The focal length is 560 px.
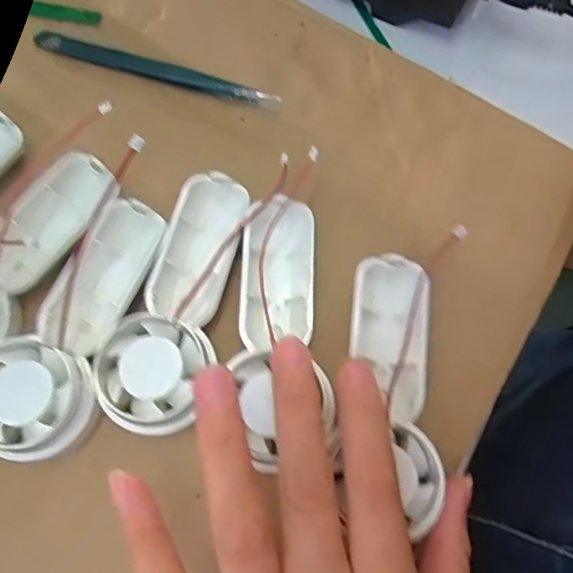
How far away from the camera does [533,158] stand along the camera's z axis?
0.884 ft

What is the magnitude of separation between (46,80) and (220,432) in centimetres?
20.8

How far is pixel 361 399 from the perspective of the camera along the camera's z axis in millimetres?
202

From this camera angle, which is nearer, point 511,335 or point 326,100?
point 511,335

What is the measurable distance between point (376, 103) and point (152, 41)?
0.392 feet

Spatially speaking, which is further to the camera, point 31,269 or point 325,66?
point 325,66

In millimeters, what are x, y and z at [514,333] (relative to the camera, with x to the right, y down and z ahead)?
(100, 21, 245)

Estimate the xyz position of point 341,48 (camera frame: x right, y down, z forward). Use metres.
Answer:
(0.028, -0.123, 0.287)

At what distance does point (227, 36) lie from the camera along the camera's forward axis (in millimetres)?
289

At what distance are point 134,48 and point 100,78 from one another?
25 millimetres

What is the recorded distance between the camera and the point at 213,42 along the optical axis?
0.288 meters

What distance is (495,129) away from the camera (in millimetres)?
274

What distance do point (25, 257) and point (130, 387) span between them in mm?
82

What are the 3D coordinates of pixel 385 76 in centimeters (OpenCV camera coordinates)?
(5.0, -10.6, 28.1)

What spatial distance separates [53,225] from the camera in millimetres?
247

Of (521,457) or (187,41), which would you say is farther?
(521,457)

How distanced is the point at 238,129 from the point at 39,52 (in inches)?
4.32

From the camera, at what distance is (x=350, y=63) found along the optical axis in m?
0.285

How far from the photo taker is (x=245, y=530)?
0.535ft

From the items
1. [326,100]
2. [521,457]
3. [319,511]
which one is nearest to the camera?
[319,511]

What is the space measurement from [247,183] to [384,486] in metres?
0.152

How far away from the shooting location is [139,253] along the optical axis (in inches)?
9.76

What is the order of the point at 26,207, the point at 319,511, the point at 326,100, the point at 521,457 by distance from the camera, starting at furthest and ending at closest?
the point at 521,457, the point at 326,100, the point at 26,207, the point at 319,511
